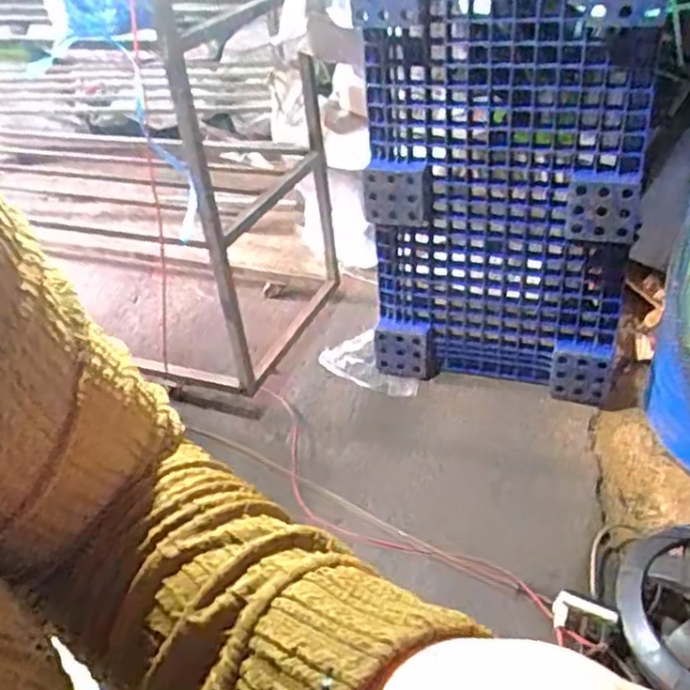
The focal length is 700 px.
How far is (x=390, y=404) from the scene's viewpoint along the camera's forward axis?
1879 mm

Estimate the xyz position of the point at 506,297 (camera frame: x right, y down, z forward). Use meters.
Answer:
(0.413, -0.123, 1.787)

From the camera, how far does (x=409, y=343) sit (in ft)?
6.168

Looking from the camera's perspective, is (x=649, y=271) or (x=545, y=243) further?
(x=649, y=271)

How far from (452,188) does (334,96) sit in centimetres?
59.8

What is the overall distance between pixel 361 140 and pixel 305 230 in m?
0.790

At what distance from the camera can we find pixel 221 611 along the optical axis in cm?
20.4

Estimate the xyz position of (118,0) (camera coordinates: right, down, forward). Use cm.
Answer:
(-41.4, -63.1, 129.5)

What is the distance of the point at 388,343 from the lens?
1.917 meters

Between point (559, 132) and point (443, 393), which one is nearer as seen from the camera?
point (559, 132)

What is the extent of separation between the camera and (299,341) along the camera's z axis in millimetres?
1960

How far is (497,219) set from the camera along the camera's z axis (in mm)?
1688

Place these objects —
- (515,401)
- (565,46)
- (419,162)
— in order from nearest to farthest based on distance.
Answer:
(565,46)
(419,162)
(515,401)

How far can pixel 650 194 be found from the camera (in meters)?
1.894

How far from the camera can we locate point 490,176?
1.639 meters

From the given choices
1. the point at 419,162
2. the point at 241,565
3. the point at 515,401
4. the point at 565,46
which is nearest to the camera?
the point at 241,565

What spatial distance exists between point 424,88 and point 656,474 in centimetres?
103.5

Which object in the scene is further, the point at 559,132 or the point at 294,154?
the point at 294,154

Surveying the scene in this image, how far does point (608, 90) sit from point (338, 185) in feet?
2.587

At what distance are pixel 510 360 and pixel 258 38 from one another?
1.480 metres

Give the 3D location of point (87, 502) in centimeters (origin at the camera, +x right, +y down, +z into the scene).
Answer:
(-8.9, 5.5, 25.0)

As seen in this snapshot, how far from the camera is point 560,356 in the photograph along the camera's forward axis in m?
1.783

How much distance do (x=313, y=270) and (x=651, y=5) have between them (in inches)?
48.39
